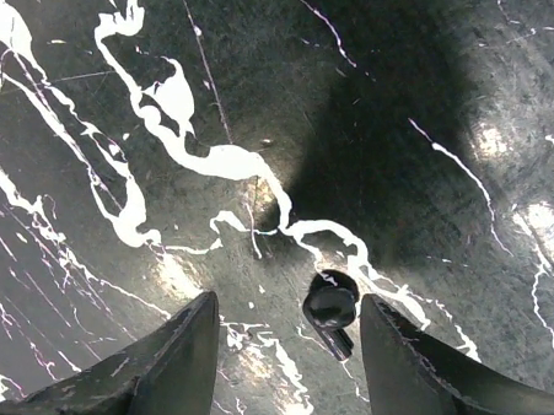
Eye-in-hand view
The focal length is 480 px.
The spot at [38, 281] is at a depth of 0.199 metres.
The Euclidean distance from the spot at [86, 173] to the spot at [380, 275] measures 0.111 metres.
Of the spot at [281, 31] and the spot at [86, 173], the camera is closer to the spot at [281, 31].
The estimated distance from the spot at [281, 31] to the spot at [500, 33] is 0.061 metres.
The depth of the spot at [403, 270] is 0.159 metres.
